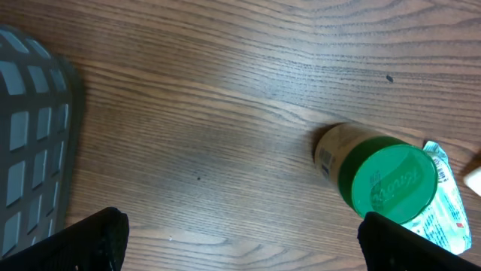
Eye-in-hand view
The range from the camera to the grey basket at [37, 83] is 155mm.
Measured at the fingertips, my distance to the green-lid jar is 129mm.
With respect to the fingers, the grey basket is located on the left.
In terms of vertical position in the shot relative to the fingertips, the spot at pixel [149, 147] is further up.
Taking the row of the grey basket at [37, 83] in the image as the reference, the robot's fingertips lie below it.
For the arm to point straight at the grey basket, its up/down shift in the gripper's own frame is 34mm up.
